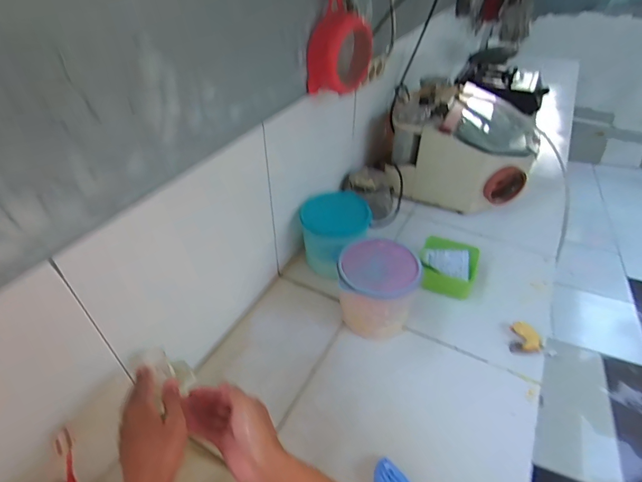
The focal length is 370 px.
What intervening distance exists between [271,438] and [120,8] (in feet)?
1.635

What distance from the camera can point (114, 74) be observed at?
15.96 inches

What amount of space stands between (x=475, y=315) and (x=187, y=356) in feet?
1.975

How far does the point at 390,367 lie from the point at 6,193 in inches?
27.61

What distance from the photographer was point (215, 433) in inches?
18.33

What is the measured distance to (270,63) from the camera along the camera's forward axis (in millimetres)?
640

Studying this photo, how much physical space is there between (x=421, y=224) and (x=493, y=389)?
514 millimetres

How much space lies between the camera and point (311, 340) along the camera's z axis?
30.71 inches

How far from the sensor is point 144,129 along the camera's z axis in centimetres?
45.9

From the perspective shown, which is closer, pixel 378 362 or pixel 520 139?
pixel 378 362

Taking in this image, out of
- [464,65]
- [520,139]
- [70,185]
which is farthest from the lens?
[464,65]

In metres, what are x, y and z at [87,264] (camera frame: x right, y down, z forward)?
(-0.375, 0.038, 0.596)

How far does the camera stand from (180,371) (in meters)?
0.593

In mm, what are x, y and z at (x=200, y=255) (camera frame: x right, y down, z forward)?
(-221, 26, 681)

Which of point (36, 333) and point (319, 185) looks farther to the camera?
point (319, 185)

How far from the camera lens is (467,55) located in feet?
6.462

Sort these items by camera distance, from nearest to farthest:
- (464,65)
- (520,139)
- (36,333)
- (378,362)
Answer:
(36,333) → (378,362) → (520,139) → (464,65)

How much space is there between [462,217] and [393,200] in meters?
0.212

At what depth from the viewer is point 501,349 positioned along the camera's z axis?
0.766m

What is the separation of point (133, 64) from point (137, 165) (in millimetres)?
116

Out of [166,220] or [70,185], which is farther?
[166,220]

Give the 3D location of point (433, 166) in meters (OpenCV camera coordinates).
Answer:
(0.323, -0.214, 1.062)

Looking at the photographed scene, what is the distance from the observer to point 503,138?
121.7cm
